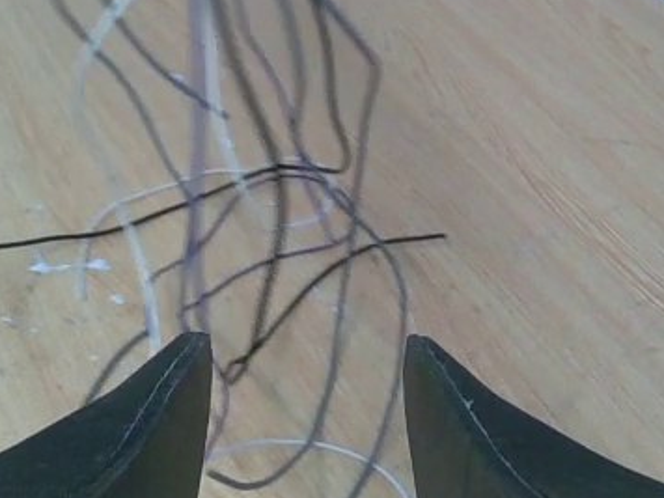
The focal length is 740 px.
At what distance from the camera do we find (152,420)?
96 millimetres

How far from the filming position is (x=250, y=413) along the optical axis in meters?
0.334

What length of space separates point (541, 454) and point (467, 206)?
349 mm

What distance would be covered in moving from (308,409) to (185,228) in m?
0.124

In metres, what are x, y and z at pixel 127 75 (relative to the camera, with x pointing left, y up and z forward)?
(0.130, 0.110, 0.466)

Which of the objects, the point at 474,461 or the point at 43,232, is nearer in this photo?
the point at 474,461

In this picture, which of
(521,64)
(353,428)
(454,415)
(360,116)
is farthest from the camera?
(521,64)

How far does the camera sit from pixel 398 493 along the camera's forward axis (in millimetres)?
318

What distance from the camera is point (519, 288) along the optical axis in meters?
0.394

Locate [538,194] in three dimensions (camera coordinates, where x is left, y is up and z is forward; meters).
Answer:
(-0.123, 0.032, 0.439)

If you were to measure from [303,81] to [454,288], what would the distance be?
0.174m

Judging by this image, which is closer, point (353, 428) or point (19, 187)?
point (353, 428)

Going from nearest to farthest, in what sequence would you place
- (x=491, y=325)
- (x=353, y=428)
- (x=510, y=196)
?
(x=353, y=428), (x=491, y=325), (x=510, y=196)

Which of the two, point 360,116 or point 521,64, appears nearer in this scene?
point 360,116

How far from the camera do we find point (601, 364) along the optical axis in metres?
0.370

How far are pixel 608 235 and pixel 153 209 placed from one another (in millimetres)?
259

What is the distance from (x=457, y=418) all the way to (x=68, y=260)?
316 mm

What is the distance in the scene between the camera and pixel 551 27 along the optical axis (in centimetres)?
54.8

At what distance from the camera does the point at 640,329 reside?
1.266 ft

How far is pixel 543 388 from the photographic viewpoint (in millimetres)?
358

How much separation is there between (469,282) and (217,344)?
5.42 inches

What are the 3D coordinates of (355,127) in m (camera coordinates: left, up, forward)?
(-0.014, 0.075, 0.458)

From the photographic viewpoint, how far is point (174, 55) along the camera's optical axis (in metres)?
0.484
